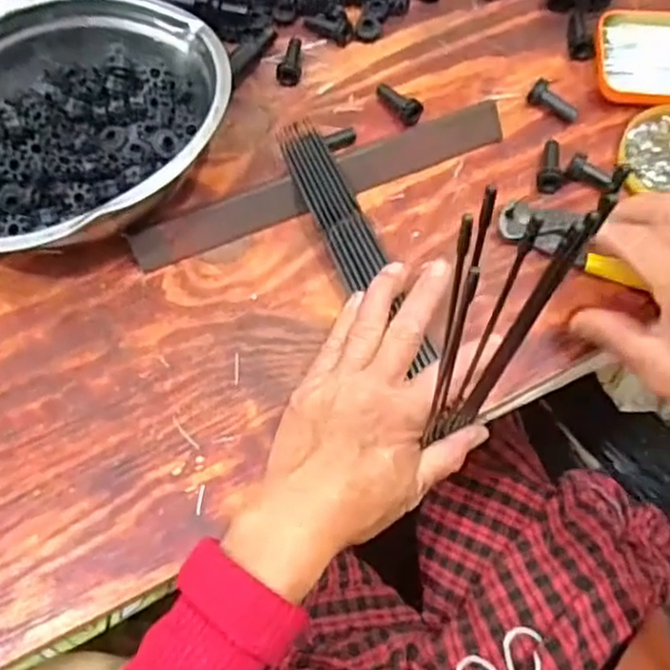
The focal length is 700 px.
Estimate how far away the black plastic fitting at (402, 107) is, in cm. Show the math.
Endpoints: (378, 84), (418, 121)
Actual span ≈ 3.9 cm
Apparent span = √((418 - 378)² + (121 - 84)²) = 54 px
Distance = focal length · actual span / apparent span = 700 · 3.9 / 54 = 50.6 cm
